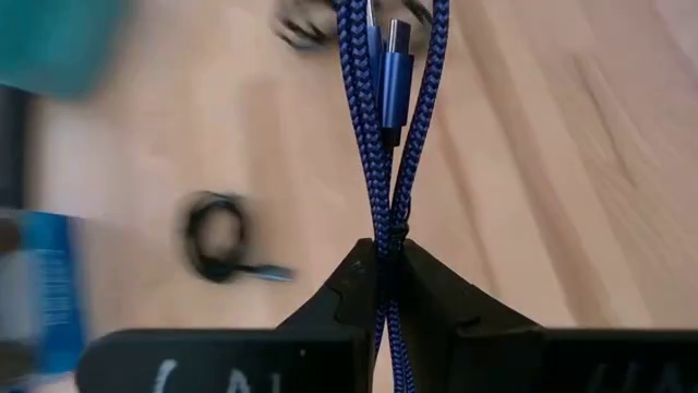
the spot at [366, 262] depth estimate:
9 cm
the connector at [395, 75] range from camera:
9 cm
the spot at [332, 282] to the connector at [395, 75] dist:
5 cm
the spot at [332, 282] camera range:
8 cm
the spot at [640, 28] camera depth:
28 cm
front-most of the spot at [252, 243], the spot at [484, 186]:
The spot at [484, 186]
